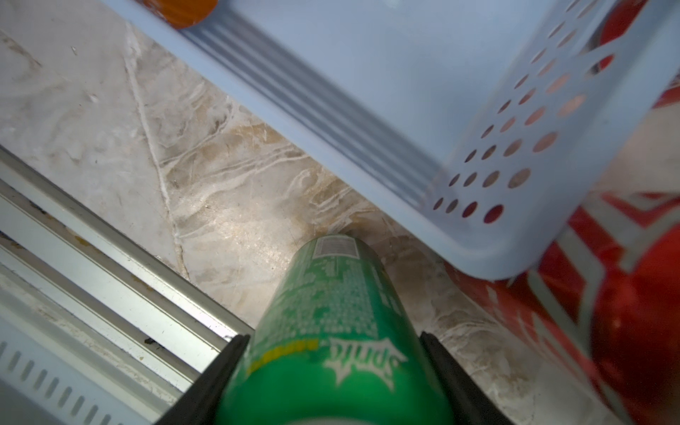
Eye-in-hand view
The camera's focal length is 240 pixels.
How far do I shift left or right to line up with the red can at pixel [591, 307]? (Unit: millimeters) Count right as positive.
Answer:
67
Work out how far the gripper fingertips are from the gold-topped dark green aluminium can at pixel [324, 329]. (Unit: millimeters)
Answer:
38
